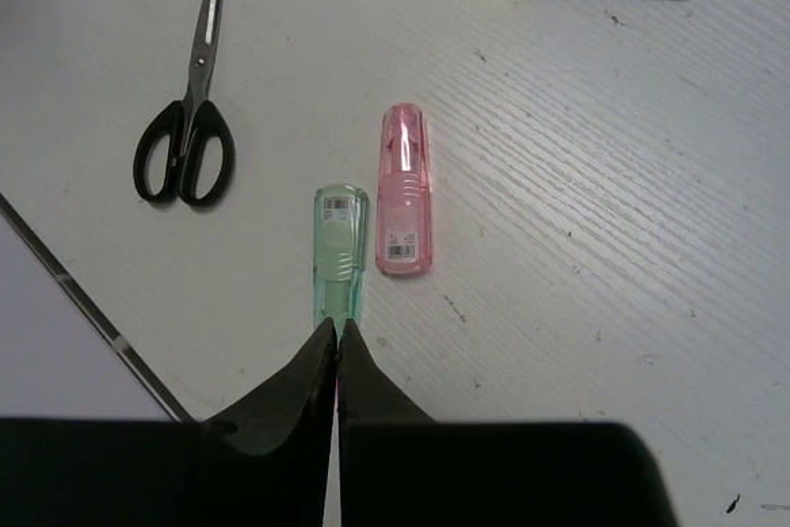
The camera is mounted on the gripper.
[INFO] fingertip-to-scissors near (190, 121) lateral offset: 9.4 centimeters to the left
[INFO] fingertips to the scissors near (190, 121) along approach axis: 18.0 centimeters
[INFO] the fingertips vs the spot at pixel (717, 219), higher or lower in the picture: lower
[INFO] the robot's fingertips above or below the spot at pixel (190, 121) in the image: below
